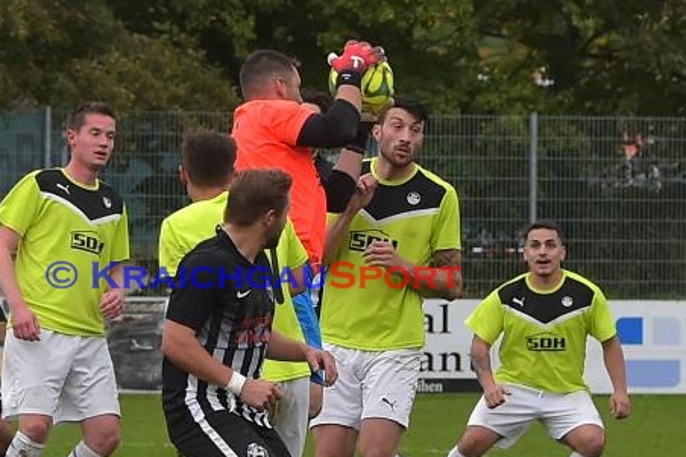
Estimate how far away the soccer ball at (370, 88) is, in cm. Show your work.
Endpoints: (329, 86), (394, 86)
True span ≈ 27.5 cm
Span in the image = 394 − 329 = 65 px
Focal length ≈ 3430 px
Distance from the camera = focal length × true span / span in the image = 3430 × 27.5 / 65 = 1451.2 cm
